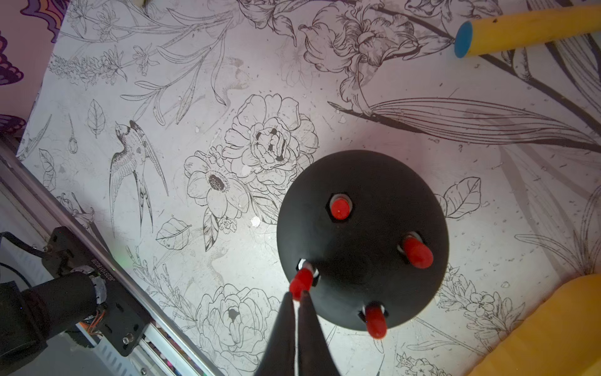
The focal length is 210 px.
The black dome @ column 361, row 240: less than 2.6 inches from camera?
no
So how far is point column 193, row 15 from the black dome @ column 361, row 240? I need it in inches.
approximately 11.8 inches
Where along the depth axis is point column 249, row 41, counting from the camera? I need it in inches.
approximately 9.4 inches
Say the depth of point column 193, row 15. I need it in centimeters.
approximately 25.2 centimeters
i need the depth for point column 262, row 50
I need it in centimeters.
approximately 23.5 centimeters
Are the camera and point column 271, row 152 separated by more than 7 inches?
yes
